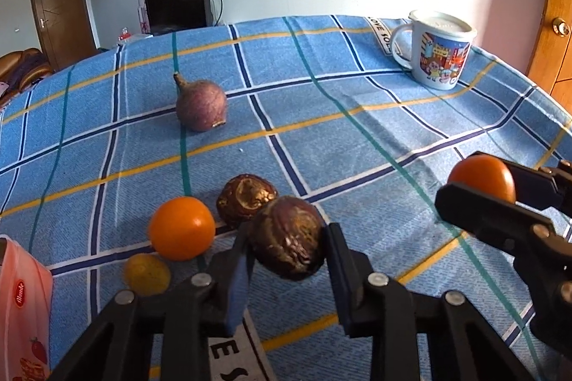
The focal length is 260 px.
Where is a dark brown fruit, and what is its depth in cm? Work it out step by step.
Location: (246, 193)
Endpoints: (220, 217), (264, 179)
Size in the image = √((264 - 220)² + (217 - 179)²) = 58 px
True size ≈ 3.5 cm
Distance = focal length · true size / size in the image = 260 · 3.5 / 58 = 15.7 cm
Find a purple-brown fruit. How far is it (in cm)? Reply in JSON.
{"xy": [201, 103], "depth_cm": 20.5}
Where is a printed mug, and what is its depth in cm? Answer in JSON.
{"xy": [442, 39], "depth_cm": 25.7}
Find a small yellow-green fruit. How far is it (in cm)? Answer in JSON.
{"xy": [147, 274], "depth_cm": 11.2}
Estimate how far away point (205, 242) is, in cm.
13.5
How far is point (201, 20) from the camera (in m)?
1.304
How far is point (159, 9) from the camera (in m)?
1.451
